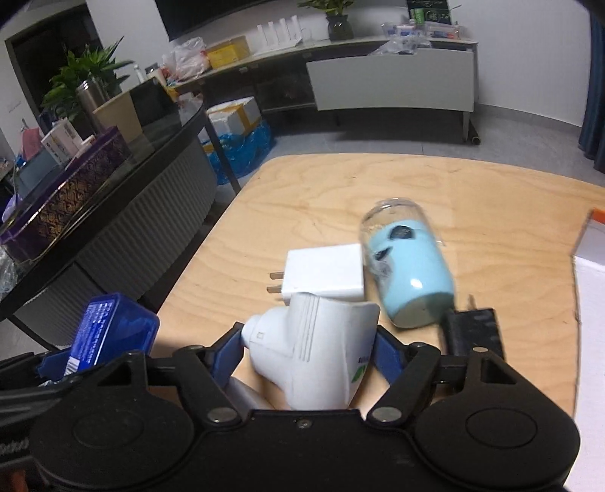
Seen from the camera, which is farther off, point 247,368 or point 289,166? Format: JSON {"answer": "point 289,166"}
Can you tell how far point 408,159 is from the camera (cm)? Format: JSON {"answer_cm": 27.5}
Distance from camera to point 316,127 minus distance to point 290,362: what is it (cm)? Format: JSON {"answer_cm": 117.1}
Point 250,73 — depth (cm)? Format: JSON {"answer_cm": 101.0}
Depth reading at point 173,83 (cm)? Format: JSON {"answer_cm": 112.7}
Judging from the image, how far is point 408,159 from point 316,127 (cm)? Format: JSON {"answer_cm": 115.1}
